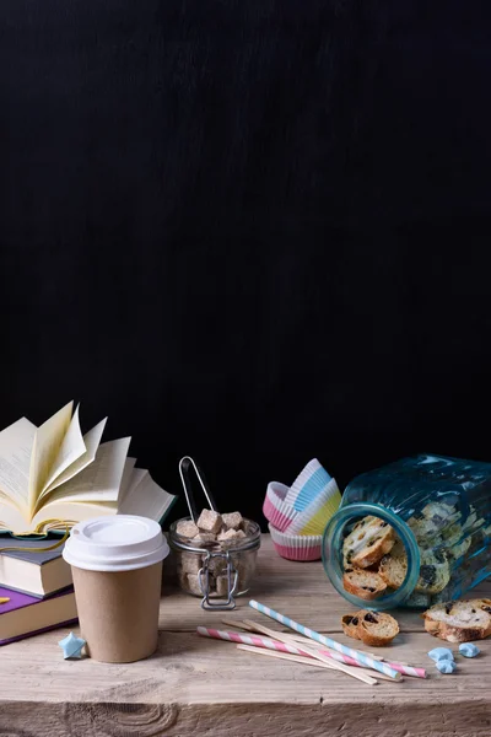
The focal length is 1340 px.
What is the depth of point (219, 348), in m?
1.344
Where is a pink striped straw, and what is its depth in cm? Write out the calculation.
Pixel: (293, 649)
Edges: (198, 631), (424, 673)
Apparent size = √((424 - 198)² + (673 - 631)²) = 230 px
Real size ≈ 18.5 cm
Depth = focal length · real size / apparent size = 1340 · 18.5 / 230 = 107.8 cm
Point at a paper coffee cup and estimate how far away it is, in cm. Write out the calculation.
Pixel: (117, 585)
Edges: (114, 516), (122, 662)
Apparent size = √((122 - 114)² + (662 - 516)²) = 146 px
Real size ≈ 11.4 cm
Depth = focal length · real size / apparent size = 1340 · 11.4 / 146 = 104.6 cm
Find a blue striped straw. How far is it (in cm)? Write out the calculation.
Pixel: (327, 641)
Edges: (249, 602), (399, 677)
Apparent size = √((399 - 249)² + (677 - 602)²) = 168 px
Real size ≈ 13.0 cm
Depth = focal length · real size / apparent size = 1340 · 13.0 / 168 = 103.7 cm
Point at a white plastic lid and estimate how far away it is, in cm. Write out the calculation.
Pixel: (115, 543)
Edges: (64, 548), (166, 541)
Apparent size = √((166 - 64)² + (548 - 541)²) = 102 px
Real size ≈ 8.0 cm
Depth = focal length · real size / apparent size = 1340 · 8.0 / 102 = 105.1 cm
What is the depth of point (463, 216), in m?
1.332
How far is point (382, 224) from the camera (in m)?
1.329
